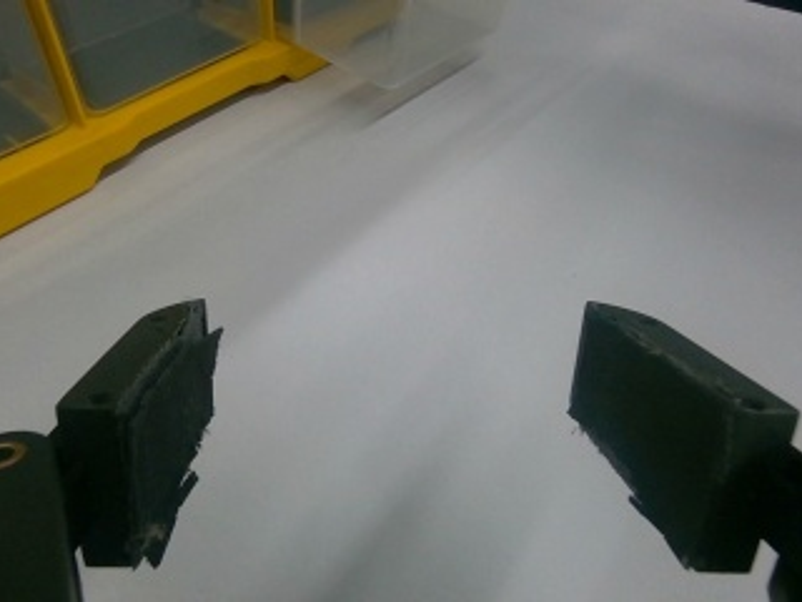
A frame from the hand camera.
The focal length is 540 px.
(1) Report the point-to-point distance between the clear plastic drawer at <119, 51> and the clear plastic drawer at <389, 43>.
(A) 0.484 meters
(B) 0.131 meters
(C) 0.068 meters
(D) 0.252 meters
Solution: (B)
